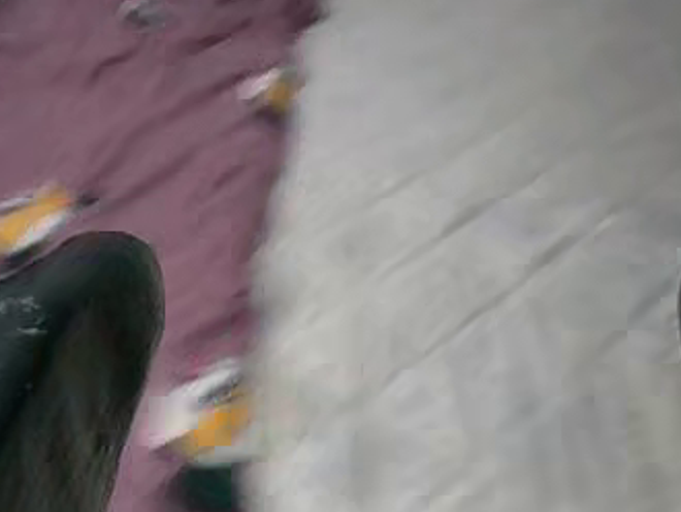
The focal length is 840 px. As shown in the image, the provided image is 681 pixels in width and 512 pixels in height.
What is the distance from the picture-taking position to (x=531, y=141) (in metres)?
0.918

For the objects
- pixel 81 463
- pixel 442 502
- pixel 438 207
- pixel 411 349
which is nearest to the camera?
pixel 81 463

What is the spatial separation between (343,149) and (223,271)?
26.8cm

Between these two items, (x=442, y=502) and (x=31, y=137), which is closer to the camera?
(x=442, y=502)

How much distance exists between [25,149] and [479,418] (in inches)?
22.60

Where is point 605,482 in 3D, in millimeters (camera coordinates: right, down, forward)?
(174, 148, 547)

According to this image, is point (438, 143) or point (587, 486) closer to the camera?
point (587, 486)

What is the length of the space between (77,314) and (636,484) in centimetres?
53.4

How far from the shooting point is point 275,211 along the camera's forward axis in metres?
0.829

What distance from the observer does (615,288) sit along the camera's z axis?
0.708 metres

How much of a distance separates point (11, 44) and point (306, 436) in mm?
730

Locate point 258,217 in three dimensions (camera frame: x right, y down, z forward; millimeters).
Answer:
(-76, -36, 802)

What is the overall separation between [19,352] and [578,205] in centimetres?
78.7

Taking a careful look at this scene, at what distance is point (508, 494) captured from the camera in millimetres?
544

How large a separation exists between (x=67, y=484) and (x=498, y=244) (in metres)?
0.710

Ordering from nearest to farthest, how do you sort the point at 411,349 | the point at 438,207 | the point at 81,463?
the point at 81,463
the point at 411,349
the point at 438,207

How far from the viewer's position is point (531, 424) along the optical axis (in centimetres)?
59.0

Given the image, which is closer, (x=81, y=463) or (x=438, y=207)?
(x=81, y=463)

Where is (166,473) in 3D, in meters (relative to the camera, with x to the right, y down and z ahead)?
(-0.110, 0.139, 0.544)

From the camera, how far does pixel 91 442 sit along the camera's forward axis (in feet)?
0.273

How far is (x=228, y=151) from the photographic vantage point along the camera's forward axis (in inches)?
34.62

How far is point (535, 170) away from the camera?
34.21 inches

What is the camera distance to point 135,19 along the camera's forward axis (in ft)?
3.662
